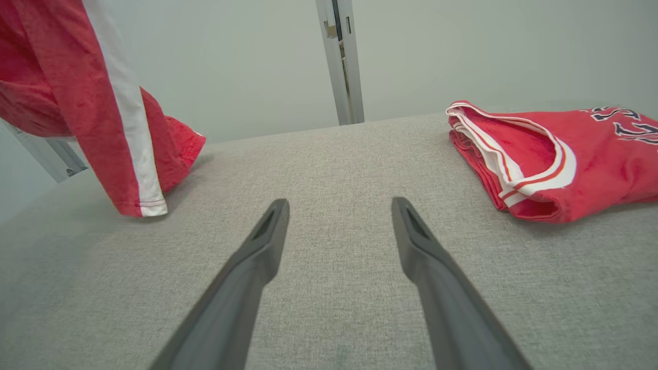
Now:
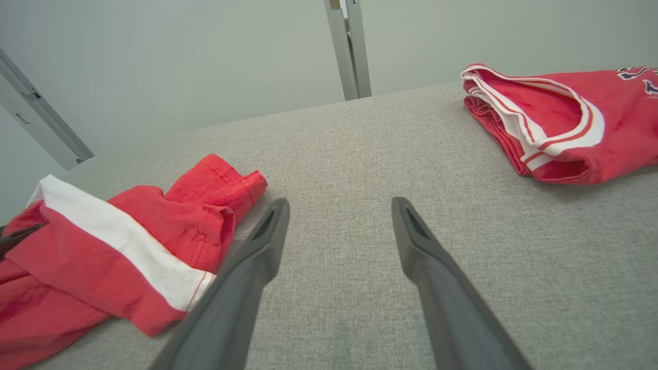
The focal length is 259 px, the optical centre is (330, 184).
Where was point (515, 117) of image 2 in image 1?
[494, 154]
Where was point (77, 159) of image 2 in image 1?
[68, 170]
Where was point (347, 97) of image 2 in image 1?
[341, 123]
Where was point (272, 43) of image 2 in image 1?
[270, 66]
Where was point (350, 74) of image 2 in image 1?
[344, 99]
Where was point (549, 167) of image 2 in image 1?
[523, 205]
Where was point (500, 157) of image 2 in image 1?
[480, 191]
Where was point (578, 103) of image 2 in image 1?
[553, 143]
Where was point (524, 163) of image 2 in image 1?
[502, 199]
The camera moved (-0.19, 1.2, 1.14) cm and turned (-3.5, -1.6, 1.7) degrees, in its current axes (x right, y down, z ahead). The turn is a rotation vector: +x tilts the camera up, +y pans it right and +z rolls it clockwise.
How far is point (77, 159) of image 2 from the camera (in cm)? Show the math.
Match in image 1: (68, 170)
Lens distortion: too large to triangulate
Depth by eye ≈ 87.6 cm
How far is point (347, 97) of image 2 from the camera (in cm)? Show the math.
Match in image 1: (341, 123)
Lens distortion: small
Corrected for the turn = (341, 123) rotated by (3.5, 1.6, -1.7) degrees = (346, 106)
Disparity in y = 106 - 97 = 9 px, too small to triangulate
Depth by eye ≈ 72.7 cm
